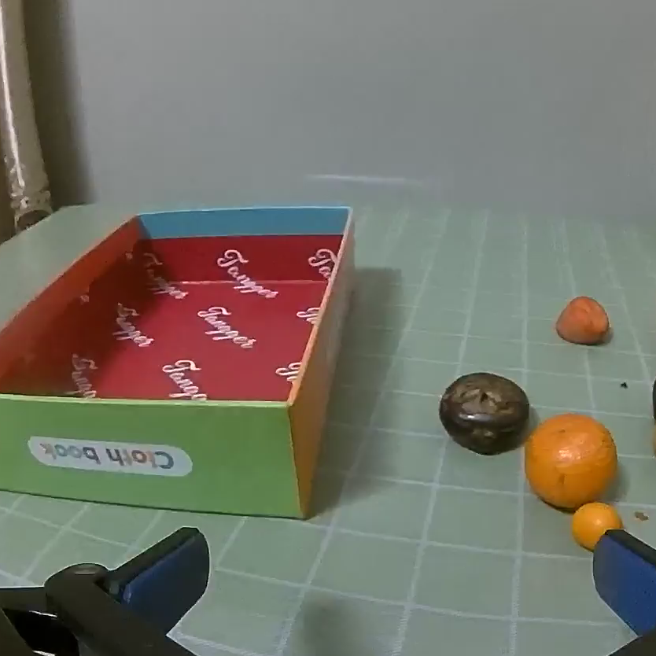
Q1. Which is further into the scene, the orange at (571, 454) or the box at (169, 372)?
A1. box

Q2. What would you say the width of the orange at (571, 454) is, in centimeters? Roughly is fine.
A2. 4

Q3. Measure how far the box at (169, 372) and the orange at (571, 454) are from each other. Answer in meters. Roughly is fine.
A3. 0.23

